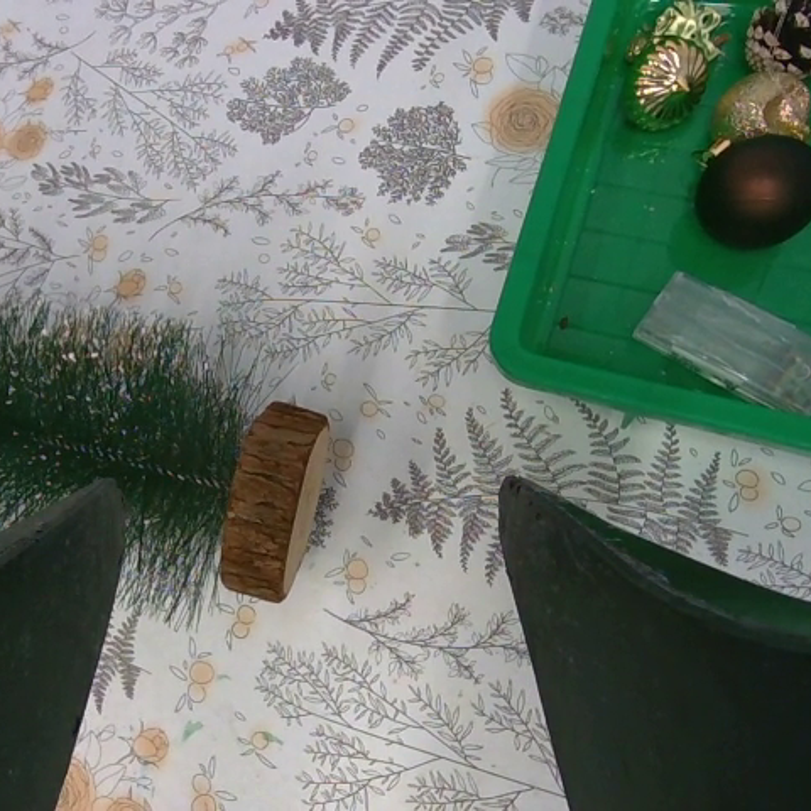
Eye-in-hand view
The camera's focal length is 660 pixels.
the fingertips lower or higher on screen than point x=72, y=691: higher
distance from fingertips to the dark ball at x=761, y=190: 25 cm
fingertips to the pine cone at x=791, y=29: 33 cm
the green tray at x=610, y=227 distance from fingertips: 26 cm
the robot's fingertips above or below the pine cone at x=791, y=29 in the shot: below
